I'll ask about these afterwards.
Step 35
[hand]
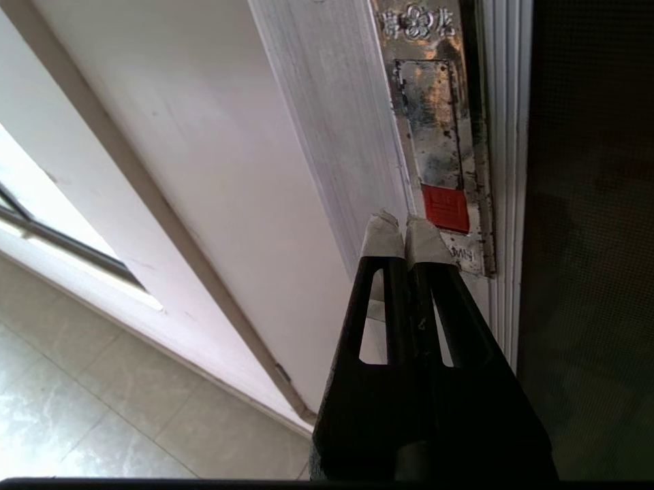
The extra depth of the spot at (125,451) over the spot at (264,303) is 0.814 metres.
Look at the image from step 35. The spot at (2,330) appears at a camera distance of 2.454 metres.
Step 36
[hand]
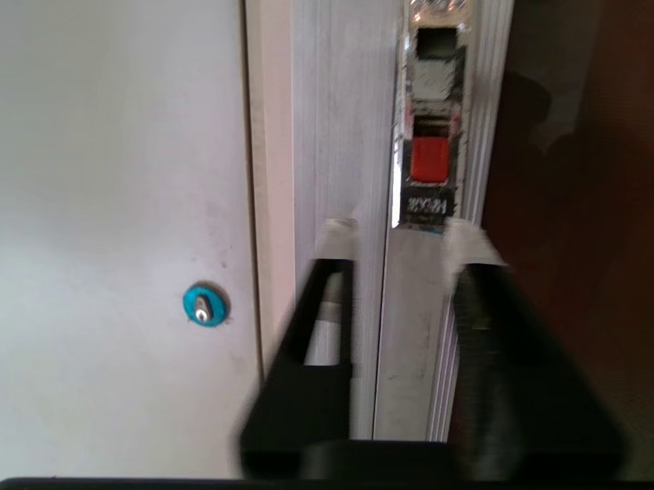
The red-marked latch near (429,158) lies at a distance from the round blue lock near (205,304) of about 0.389 metres.
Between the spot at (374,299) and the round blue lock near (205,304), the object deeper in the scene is the round blue lock near (205,304).
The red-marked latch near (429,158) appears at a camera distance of 0.129 metres.
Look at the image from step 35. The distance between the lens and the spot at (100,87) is 0.669 metres.
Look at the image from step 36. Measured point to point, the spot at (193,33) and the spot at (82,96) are 0.131 metres apart.
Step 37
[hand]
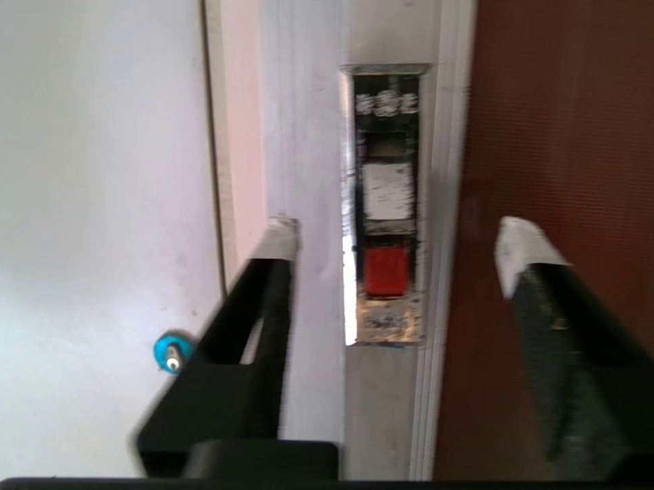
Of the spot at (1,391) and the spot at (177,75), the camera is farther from the spot at (1,391).
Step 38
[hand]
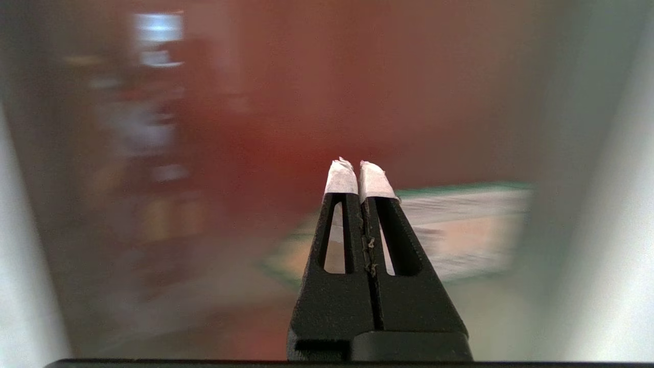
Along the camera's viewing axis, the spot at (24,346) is 0.245 metres out.
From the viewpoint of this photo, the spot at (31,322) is 0.236 metres away.
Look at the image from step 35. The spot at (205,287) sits 0.965 metres from the camera.
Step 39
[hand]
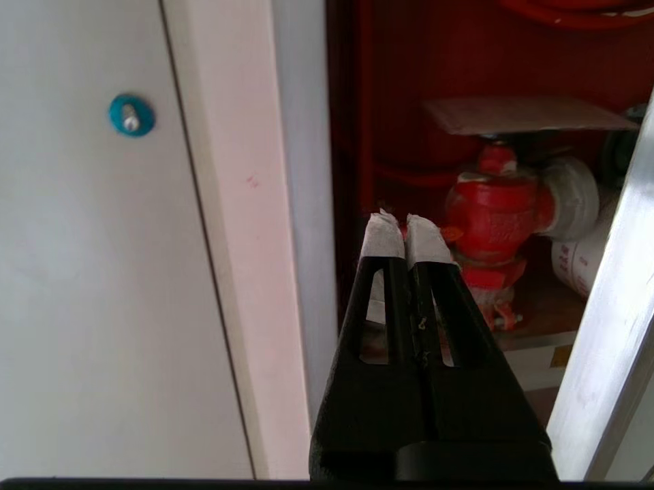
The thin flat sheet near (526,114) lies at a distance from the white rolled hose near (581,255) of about 0.203 metres.
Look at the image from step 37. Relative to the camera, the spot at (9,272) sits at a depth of 0.482 metres.
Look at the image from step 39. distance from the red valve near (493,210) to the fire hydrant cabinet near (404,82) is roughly 0.185 metres
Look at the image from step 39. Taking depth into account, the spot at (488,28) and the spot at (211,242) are 0.454 metres apart.
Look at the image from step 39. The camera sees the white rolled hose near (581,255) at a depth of 0.533 metres.
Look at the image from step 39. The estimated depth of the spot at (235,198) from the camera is 0.580 metres.
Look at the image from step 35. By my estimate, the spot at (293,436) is 1.557 metres from the camera.
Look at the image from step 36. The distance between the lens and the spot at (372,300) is 0.161 metres.
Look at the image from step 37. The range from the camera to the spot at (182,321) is 0.467 metres.
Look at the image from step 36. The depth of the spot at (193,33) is 0.380 metres.
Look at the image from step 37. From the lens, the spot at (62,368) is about 0.509 metres away.
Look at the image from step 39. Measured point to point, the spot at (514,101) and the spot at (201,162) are 0.400 metres apart.
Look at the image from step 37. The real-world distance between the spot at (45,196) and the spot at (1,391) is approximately 0.251 metres.
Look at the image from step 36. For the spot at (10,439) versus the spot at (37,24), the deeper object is the spot at (10,439).
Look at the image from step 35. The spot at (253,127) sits 0.517 metres from the camera.
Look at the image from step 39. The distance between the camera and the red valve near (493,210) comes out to 0.483 metres.
